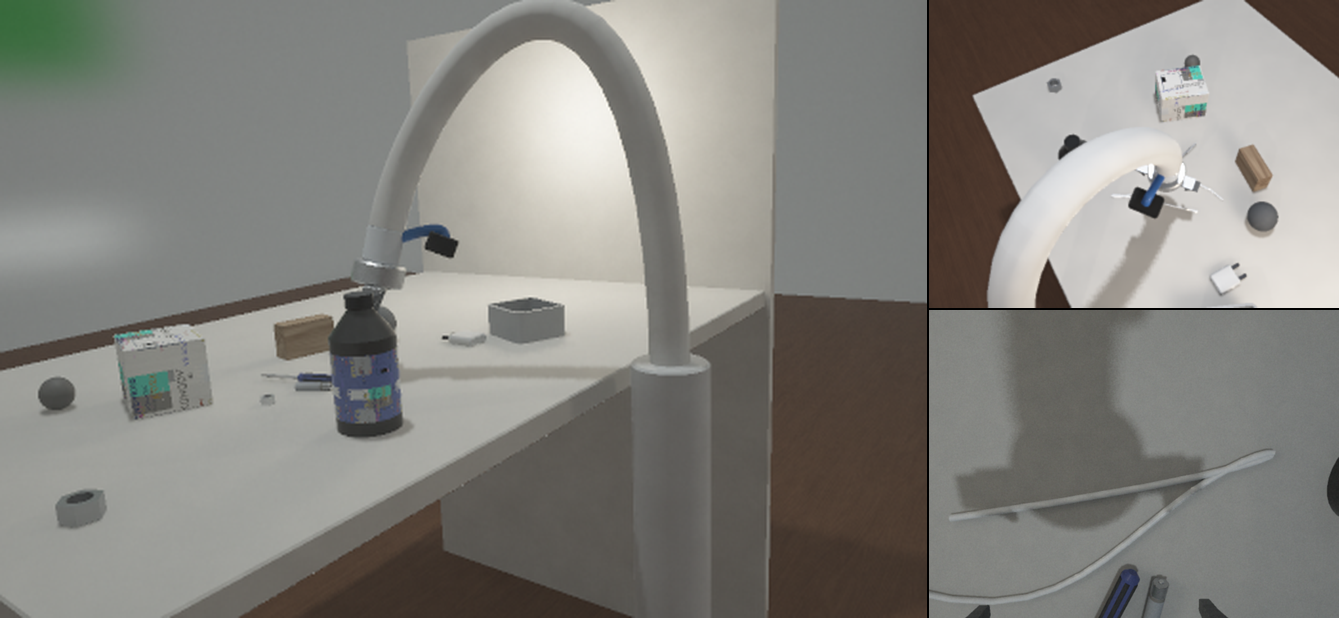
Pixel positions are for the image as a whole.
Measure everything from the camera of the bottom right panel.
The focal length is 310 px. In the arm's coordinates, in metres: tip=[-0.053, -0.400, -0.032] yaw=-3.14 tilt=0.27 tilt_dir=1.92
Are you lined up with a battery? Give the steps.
Battery: at (1154, 607)
Spot straight below the gripper: (1089, 521)
Error right in the picture ≈ 0.037 m
Error up in the picture ≈ -0.062 m
Picture right, in the arm's axes = (cos(yaw), sin(yaw)) = (cos(-3.14), sin(-3.14)) = (-1.000, -0.002)
Picture up, in the arm's axes = (-sin(yaw), cos(yaw)) = (0.002, -1.000)
Move = error right × picture right + error up × picture up = 0.037 × (-1.000, -0.002) + (-0.062) × (0.002, -1.000) = (-0.037, 0.062) m
Goal = tip + move = (-0.053, -0.400) + (-0.037, 0.062) = (-0.090, -0.338) m
Distance to move = √((-0.037)² + 0.062²) = 0.072 m
Lined up (within 0.02 m)? 0.072 ≥ 0.02, so no
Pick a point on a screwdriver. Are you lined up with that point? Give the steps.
Screwdriver: at (1116, 604)
Spot straight below the gripper: (1089, 521)
Error right in the picture ≈ 0.013 m
Error up in the picture ≈ -0.053 m
Picture right, in the arm's axes = (cos(yaw), sin(yaw)) = (cos(-3.14), sin(-3.14)) = (-1.000, -0.002)
Picture up, in the arm's axes = (-sin(yaw), cos(yaw)) = (0.002, -1.000)
Move = error right × picture right + error up × picture up = 0.013 × (-1.000, -0.002) + (-0.053) × (0.002, -1.000) = (-0.013, 0.053) m
Goal = tip + move = (-0.053, -0.400) + (-0.013, 0.053) = (-0.066, -0.347) m
Distance to move = √((-0.013)² + 0.053²) = 0.055 m
Lined up (within 0.02 m)? 0.055 ≥ 0.02, so no
